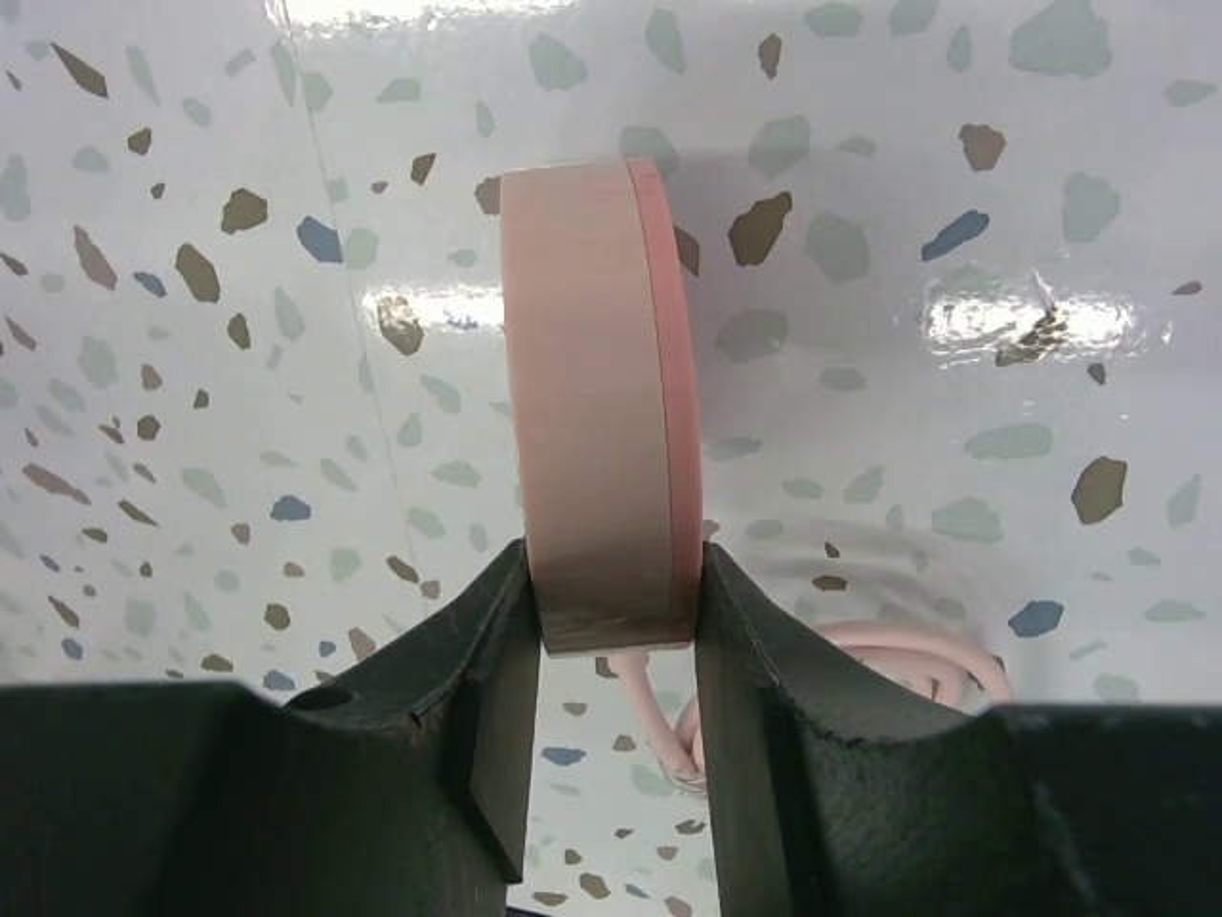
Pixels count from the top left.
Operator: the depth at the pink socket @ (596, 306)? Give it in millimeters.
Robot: 111 mm, roughly.
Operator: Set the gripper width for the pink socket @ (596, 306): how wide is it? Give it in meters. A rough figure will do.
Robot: Maybe 0.03 m.
